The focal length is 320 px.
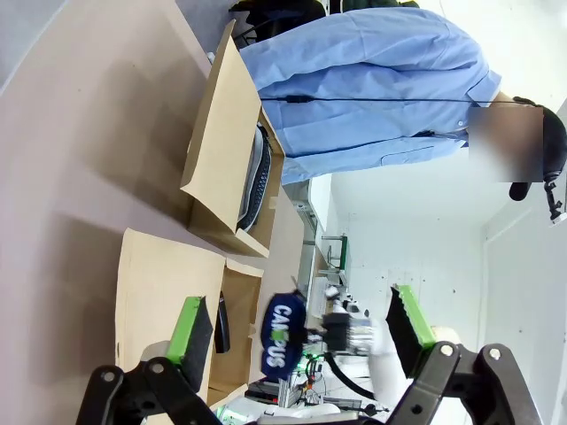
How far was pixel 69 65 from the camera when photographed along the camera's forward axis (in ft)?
0.83

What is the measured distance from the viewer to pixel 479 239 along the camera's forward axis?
3.13 meters

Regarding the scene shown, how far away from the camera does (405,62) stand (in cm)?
60.0

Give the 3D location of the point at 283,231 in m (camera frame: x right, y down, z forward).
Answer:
(0.002, 0.046, 1.027)

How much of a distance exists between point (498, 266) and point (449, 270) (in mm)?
569

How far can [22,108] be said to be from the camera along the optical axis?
0.691 feet

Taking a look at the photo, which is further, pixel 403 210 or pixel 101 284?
pixel 403 210

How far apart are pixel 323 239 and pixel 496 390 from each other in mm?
2408

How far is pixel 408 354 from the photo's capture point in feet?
0.35

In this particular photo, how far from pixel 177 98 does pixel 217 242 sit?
0.25 metres

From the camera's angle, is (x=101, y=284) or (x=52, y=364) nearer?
(x=52, y=364)

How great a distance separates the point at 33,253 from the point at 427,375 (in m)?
0.32

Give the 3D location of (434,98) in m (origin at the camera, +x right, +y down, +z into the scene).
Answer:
(0.351, -0.275, 0.656)

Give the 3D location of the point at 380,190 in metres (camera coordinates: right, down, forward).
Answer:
(1.011, -0.275, 3.242)

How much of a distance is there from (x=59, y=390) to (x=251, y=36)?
8.275ft

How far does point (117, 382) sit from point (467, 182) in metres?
3.26

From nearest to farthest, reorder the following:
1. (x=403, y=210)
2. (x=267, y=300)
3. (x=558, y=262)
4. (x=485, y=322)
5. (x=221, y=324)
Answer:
1. (x=221, y=324)
2. (x=267, y=300)
3. (x=558, y=262)
4. (x=485, y=322)
5. (x=403, y=210)

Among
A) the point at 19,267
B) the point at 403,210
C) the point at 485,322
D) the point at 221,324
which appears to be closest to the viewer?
the point at 19,267

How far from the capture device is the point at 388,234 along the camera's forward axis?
11.722 feet

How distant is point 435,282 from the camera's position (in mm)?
3140

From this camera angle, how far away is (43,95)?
0.23 meters

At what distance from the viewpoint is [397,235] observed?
3.53 meters

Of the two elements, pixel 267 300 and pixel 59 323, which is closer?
pixel 59 323
